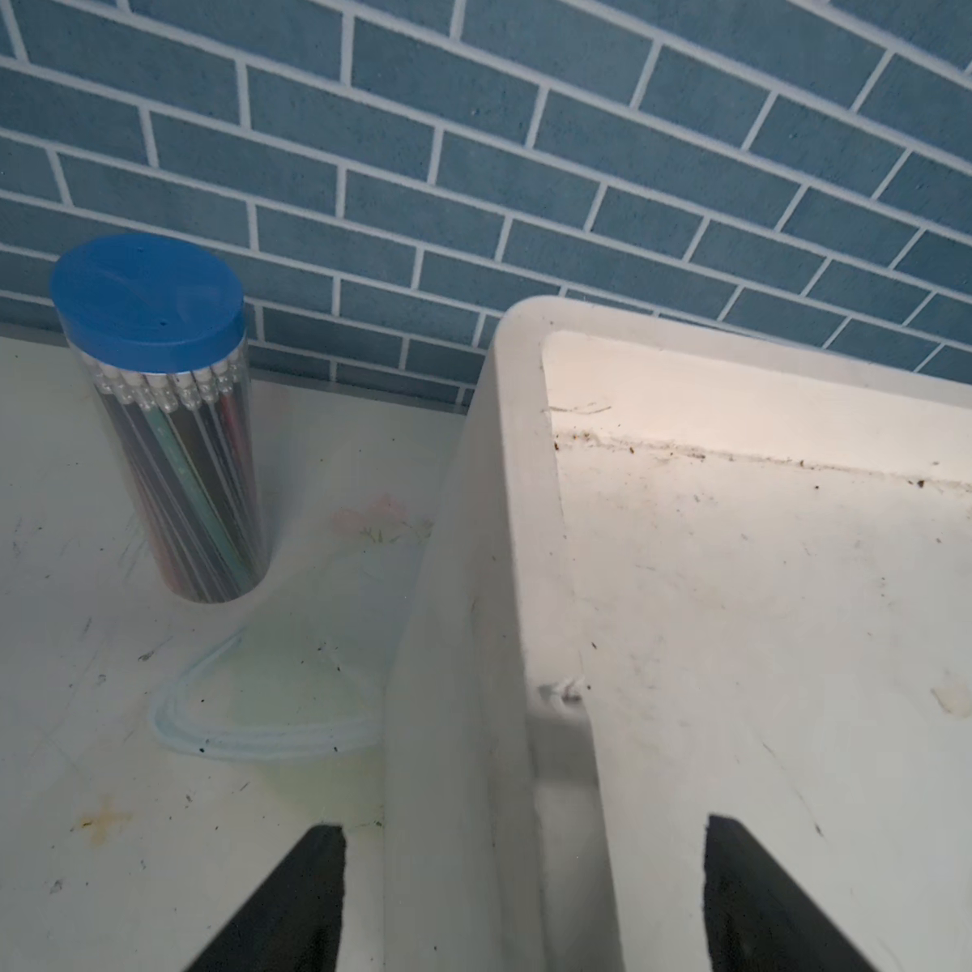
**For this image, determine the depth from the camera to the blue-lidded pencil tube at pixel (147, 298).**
Around 0.220m

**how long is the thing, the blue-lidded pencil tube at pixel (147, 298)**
Around 0.201m

